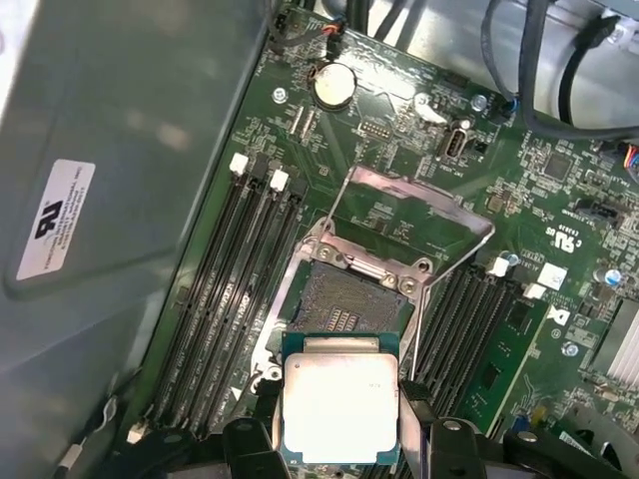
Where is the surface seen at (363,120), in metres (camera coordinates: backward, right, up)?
(-0.203, 0.023, 0.064)

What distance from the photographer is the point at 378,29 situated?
21.1cm

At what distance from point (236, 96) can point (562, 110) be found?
0.171 metres

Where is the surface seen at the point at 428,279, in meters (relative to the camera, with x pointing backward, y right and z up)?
(-0.198, 0.055, -0.018)

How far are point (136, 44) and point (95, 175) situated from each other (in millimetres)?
35

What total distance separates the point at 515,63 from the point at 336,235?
0.135 m

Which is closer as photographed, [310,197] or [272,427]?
[272,427]

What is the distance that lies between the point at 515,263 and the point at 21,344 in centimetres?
20.6

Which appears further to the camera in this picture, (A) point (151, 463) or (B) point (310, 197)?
(B) point (310, 197)

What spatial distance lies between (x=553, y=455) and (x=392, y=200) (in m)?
0.137

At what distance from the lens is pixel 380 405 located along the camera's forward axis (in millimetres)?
142

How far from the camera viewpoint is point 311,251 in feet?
0.676

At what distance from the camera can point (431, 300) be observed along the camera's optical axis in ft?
0.695

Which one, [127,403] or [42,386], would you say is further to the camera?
[127,403]

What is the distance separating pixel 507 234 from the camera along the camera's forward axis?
0.685ft

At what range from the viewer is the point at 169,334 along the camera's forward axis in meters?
0.213

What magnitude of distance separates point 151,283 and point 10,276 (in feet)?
0.320

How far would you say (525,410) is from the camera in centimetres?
21.9

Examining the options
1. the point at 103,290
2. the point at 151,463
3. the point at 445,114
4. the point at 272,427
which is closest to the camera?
the point at 151,463

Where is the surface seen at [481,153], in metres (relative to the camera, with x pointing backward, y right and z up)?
(-0.200, 0.083, 0.047)

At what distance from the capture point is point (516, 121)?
203mm

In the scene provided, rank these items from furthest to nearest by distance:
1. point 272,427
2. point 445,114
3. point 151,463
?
1. point 445,114
2. point 272,427
3. point 151,463

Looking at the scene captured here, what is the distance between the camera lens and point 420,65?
200 millimetres
